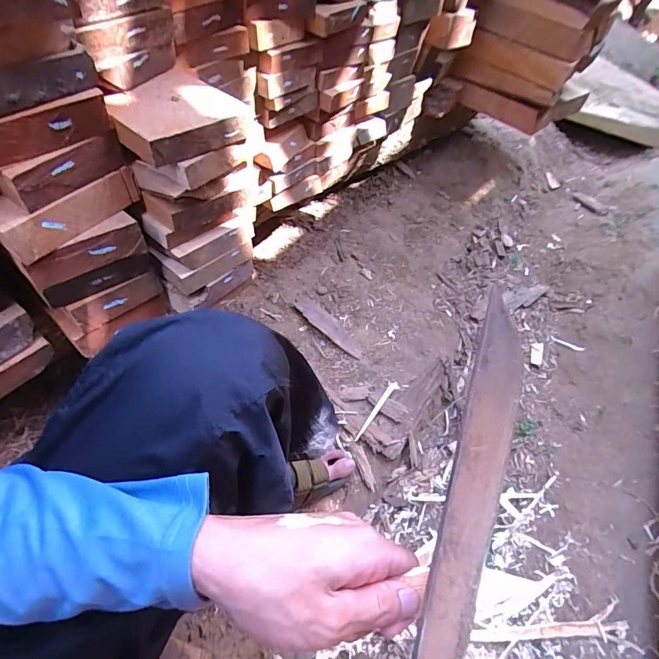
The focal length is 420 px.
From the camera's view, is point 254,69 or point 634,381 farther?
point 634,381

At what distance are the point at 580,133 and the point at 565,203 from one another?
0.451 meters

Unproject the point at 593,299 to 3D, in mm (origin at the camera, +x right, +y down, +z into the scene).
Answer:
(723, -81, 1140)

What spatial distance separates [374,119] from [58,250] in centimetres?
72.3

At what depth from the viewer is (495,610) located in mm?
678

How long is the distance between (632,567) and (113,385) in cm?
82.0

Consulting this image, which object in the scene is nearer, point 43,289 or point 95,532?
point 95,532

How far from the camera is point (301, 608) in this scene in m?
0.211

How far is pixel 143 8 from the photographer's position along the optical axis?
43.7cm

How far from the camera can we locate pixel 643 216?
50.64 inches

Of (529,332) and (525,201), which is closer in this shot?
(529,332)

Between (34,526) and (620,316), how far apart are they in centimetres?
122.8

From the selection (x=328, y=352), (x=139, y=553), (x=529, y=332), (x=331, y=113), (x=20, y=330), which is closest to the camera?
(x=139, y=553)

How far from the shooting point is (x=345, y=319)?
0.954 m

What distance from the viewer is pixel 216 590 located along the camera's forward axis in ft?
0.706

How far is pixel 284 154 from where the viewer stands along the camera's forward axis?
0.733m

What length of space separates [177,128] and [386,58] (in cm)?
58.6

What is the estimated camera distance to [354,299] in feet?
3.252

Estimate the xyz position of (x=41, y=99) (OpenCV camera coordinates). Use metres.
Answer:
(-0.260, -0.207, 0.377)

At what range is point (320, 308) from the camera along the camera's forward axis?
0.948 m

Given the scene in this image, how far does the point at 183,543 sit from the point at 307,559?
0.067m

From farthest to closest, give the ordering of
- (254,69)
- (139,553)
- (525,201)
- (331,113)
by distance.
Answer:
(525,201), (331,113), (254,69), (139,553)

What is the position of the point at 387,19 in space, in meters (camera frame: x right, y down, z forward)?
(0.107, -0.572, 0.768)
